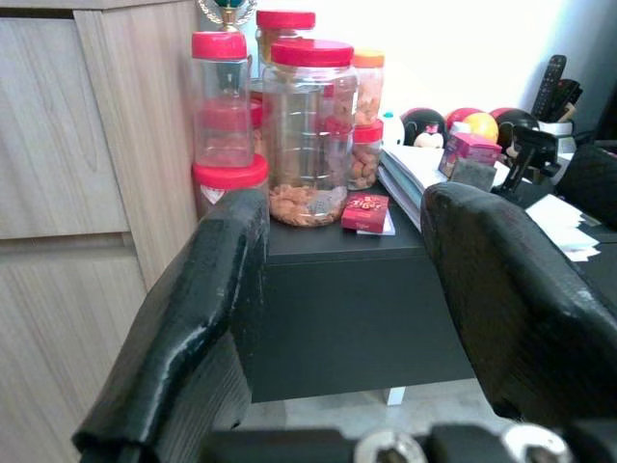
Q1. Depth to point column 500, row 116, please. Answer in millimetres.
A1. 883 mm

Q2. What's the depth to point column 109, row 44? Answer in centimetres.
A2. 23.6 cm

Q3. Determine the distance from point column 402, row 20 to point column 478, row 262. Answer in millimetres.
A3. 858 mm

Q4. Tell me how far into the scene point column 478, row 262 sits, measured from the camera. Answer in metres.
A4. 0.070 m

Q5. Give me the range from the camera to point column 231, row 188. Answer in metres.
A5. 0.527 m

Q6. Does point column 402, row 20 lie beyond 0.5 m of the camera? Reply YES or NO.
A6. YES

